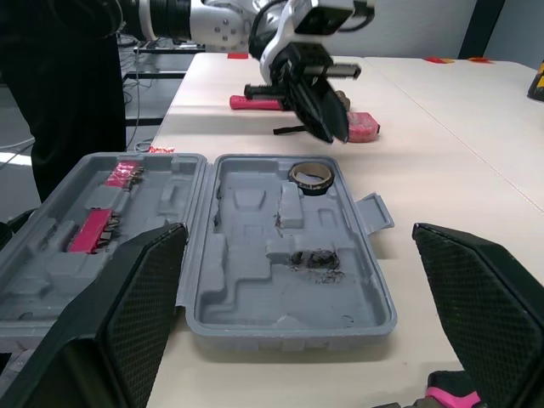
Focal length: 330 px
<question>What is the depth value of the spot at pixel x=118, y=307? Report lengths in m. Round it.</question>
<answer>The depth is 0.06 metres.</answer>
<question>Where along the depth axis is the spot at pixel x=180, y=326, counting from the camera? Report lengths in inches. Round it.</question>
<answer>Roughly 8 inches.</answer>
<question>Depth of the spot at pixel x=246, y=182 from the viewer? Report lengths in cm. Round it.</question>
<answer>Around 32 centimetres.</answer>
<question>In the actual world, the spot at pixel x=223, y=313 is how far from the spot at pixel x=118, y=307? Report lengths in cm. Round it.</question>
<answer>It comes to 14 centimetres.</answer>
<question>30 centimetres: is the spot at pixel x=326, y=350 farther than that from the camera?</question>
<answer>no</answer>
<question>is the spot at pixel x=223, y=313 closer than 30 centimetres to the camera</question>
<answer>yes</answer>
